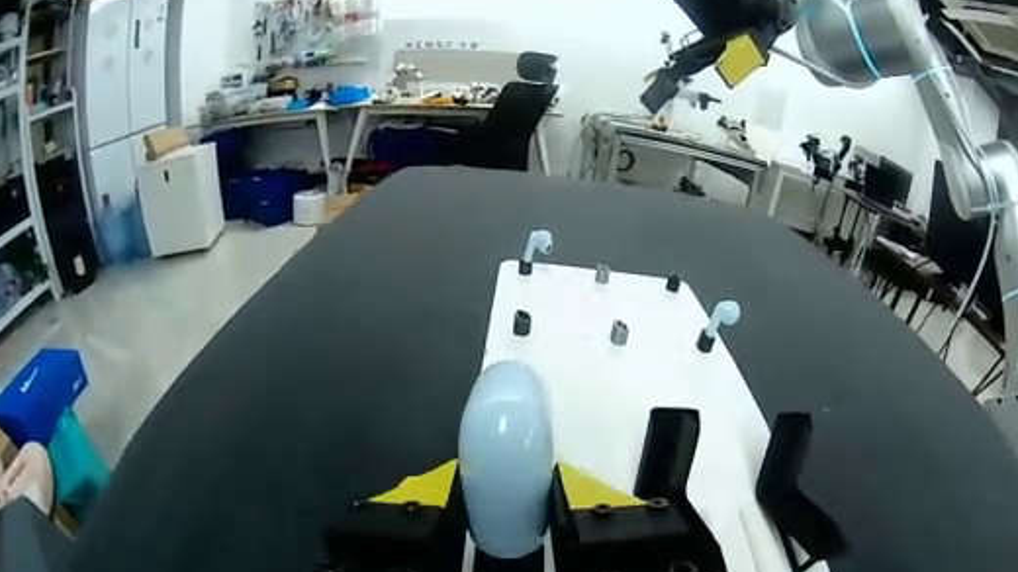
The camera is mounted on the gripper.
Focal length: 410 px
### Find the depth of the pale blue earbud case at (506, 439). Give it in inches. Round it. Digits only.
4

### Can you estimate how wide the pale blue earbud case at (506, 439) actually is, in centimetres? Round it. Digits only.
2

